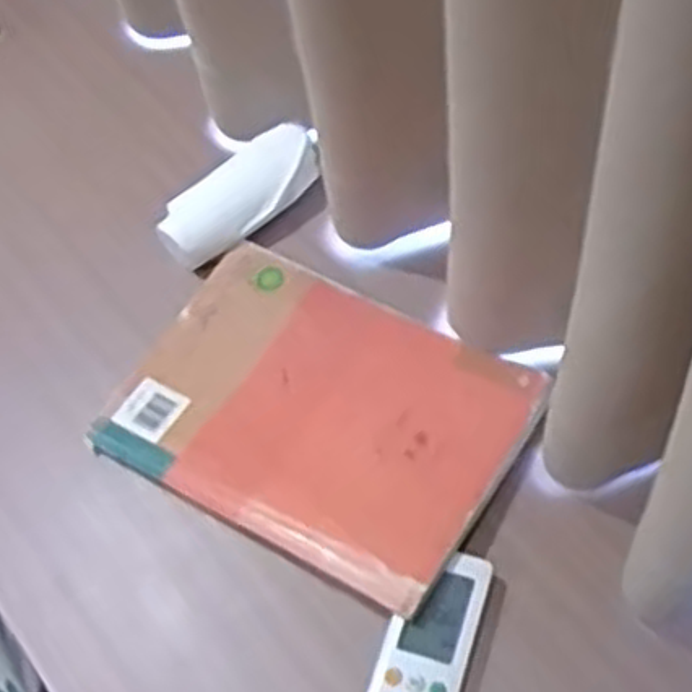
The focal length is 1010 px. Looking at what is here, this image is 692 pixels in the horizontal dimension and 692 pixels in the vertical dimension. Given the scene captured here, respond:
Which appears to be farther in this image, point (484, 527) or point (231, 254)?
point (231, 254)

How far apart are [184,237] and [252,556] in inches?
9.52

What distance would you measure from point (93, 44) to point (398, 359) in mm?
609

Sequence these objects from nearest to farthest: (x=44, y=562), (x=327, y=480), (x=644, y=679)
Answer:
(x=644, y=679)
(x=327, y=480)
(x=44, y=562)

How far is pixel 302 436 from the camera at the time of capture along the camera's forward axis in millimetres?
667

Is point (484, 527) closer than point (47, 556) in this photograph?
Yes

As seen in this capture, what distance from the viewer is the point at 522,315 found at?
0.657 meters

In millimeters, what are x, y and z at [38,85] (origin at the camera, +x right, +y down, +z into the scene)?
(-328, -280, 1093)

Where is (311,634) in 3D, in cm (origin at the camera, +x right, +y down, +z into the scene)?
(-2.0, 16.9, 60.4)

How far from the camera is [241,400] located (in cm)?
68.9

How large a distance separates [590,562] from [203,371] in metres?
0.287

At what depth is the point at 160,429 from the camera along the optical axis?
68.9 cm

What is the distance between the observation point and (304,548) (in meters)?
0.619

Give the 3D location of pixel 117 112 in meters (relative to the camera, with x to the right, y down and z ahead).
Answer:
(-0.256, -0.263, 1.145)

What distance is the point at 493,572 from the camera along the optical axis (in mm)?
605

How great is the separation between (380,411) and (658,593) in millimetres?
211

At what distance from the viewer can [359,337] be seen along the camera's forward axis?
701mm

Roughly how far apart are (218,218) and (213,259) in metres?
0.030

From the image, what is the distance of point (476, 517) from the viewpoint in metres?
0.619

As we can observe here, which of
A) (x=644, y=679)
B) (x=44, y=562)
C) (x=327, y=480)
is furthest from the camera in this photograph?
(x=44, y=562)

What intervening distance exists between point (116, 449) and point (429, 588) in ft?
0.768

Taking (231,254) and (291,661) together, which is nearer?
(291,661)

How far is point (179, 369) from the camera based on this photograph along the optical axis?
0.709 metres
